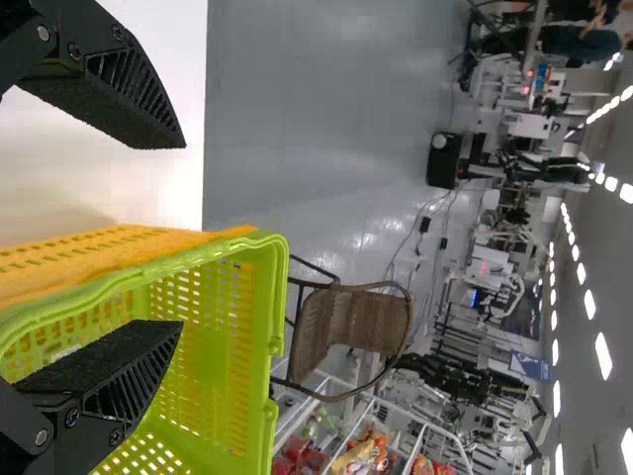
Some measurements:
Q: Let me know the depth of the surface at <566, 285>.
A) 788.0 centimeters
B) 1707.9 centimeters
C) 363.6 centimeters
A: A
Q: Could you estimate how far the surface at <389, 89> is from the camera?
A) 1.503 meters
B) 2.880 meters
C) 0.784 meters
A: B
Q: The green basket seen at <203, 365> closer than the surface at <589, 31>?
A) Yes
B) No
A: A
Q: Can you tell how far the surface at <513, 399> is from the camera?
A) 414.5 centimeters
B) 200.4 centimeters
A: A
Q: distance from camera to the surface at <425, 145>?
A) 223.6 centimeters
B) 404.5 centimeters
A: B
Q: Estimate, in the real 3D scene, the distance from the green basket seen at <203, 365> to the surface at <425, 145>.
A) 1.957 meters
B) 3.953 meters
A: B
